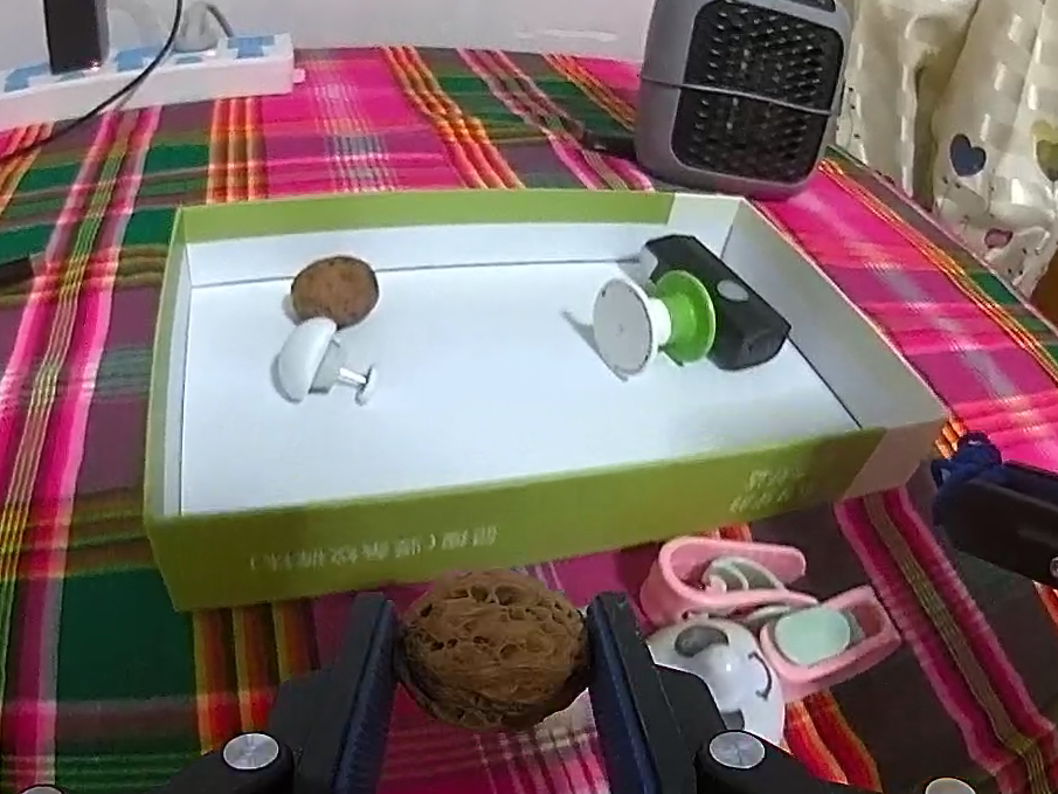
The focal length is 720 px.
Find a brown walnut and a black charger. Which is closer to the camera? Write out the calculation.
Brown walnut: at (493, 648), depth ≈ 10.6 cm
Black charger: at (75, 21), depth ≈ 35.4 cm
Comparison: 10.6 < 35.4
Closer: brown walnut
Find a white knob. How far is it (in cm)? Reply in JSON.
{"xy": [310, 361], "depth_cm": 20.6}
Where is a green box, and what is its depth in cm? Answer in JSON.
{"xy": [491, 537], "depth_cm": 17.1}
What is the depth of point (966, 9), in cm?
55.5
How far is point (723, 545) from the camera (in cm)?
18.0
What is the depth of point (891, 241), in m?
0.390
